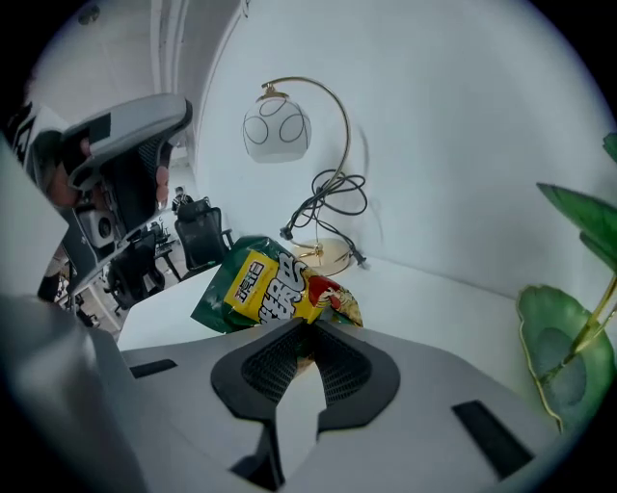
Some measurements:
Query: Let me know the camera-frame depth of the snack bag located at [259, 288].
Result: 5.0 inches
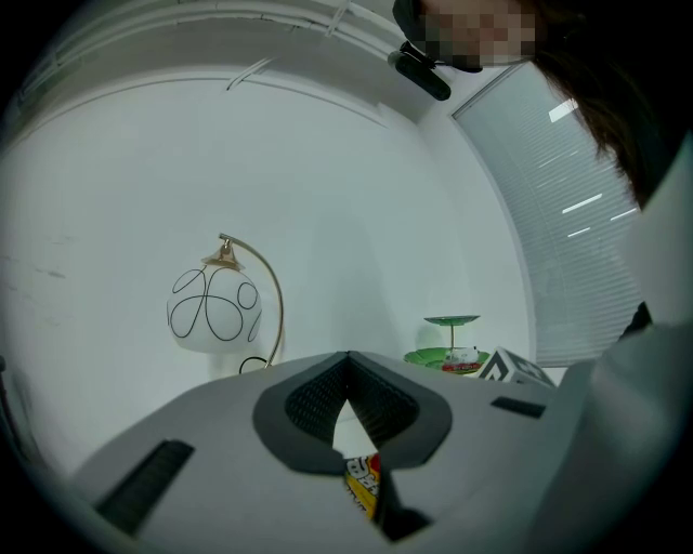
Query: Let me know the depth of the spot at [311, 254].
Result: 16.6 inches
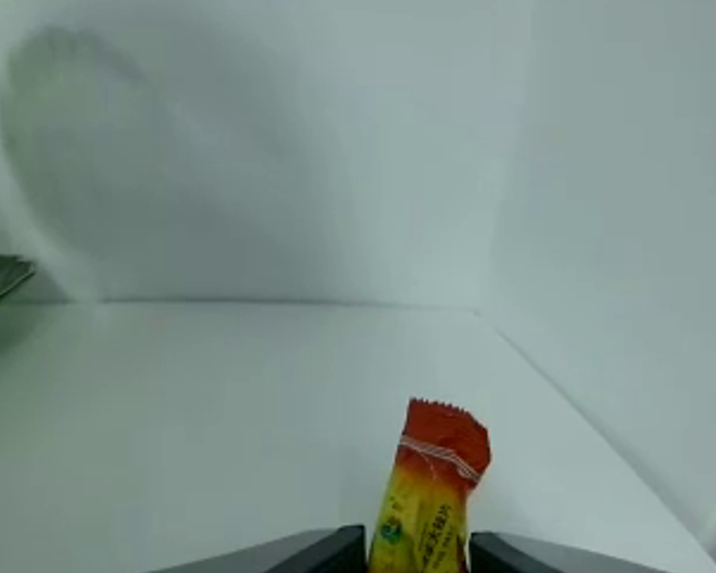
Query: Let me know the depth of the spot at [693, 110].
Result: 5.6 inches
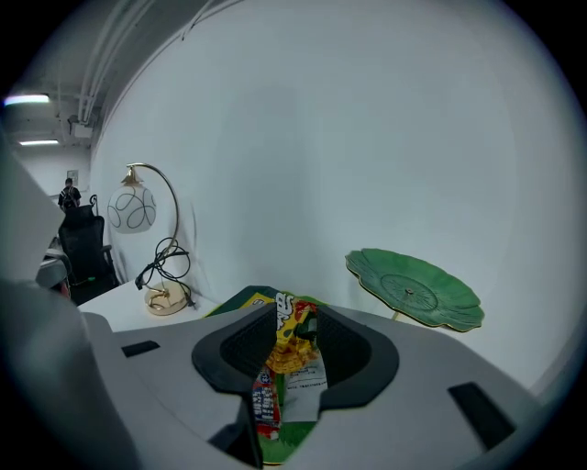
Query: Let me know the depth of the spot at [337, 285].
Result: 11.0 inches
